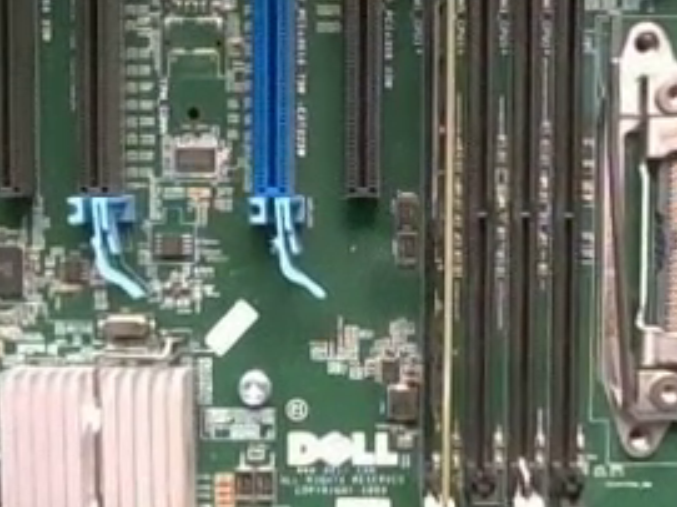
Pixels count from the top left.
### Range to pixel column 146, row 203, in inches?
9.5 inches

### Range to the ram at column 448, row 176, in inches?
9.1 inches

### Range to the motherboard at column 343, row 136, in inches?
9.3 inches

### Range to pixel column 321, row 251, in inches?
9.4 inches

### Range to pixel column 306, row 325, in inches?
9.4 inches

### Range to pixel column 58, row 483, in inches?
9.2 inches

